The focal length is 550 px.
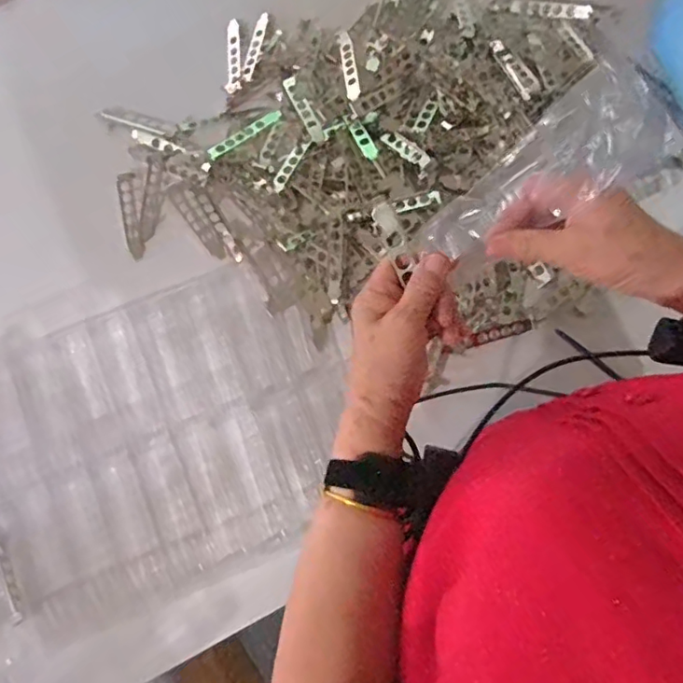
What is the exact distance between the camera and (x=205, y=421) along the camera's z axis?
27.19 inches

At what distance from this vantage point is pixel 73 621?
2.162ft

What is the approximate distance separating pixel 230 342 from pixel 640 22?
73.2 cm

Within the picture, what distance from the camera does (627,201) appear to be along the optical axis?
0.36 m

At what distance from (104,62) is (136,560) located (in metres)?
0.80

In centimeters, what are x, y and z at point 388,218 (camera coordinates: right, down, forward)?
(6.0, -15.7, 69.3)

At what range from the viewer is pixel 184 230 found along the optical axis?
72.8 centimetres

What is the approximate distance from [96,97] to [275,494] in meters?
0.75

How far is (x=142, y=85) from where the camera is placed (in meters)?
0.96

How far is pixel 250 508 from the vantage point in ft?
2.19

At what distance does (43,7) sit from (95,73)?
0.368ft

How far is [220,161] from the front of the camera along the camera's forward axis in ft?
2.40

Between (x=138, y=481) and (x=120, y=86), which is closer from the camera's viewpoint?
(x=138, y=481)

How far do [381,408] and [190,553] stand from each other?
1.278 feet

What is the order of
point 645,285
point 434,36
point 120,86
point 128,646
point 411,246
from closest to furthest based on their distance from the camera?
1. point 645,285
2. point 411,246
3. point 128,646
4. point 434,36
5. point 120,86

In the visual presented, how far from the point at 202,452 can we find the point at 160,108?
2.146ft

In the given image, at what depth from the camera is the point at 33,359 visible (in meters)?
0.72

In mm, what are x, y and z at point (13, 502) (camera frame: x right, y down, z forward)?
(-404, 198, 682)

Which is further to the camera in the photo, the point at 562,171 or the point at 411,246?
the point at 411,246

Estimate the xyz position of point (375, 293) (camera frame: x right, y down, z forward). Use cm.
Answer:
(2.7, -3.8, 42.5)

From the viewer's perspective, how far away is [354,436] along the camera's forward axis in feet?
1.33

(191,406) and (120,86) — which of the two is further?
(120,86)

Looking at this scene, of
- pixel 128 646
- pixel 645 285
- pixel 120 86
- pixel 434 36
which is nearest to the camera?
pixel 645 285
